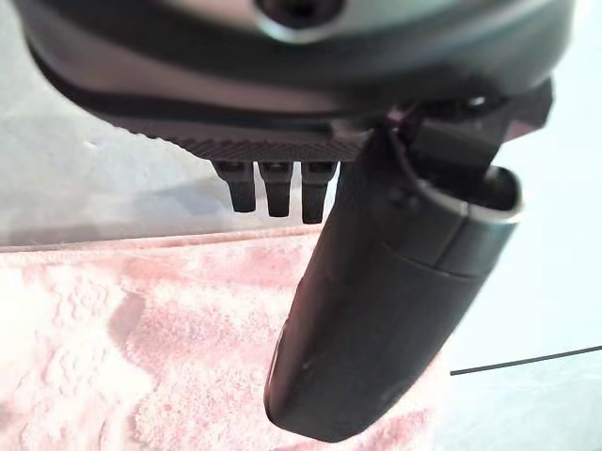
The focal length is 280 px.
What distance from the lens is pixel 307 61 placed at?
0.042m

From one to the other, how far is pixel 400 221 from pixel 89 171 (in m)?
0.209

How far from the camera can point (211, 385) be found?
0.219 metres

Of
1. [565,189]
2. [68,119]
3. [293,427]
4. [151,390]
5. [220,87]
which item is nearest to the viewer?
[220,87]

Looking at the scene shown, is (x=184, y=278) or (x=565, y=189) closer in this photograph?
(x=184, y=278)

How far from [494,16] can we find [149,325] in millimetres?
232

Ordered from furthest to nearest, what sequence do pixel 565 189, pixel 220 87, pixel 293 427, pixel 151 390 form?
pixel 565 189, pixel 151 390, pixel 293 427, pixel 220 87

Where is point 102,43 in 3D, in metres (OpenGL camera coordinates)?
(-0.030, 0.029, -0.043)

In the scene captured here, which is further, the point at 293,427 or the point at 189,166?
the point at 189,166

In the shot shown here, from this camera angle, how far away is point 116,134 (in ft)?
0.601

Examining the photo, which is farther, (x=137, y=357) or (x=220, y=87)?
(x=137, y=357)

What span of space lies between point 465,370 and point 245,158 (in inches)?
13.48

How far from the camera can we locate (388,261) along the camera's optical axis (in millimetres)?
54

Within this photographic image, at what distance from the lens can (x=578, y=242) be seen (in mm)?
294

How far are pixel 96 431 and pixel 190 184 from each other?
18.7 centimetres

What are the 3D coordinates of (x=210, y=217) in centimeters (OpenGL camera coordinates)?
(-6.7, 1.3, -20.9)

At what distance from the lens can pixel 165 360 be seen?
0.692ft

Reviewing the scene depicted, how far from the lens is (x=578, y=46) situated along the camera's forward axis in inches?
9.38

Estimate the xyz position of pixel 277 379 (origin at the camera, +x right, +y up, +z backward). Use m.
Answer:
(-0.008, -0.046, -0.093)

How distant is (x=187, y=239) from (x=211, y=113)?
166 millimetres

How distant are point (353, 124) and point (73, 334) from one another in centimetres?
23.5

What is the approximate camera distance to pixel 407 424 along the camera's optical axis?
0.247m

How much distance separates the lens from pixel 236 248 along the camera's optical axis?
0.211 meters
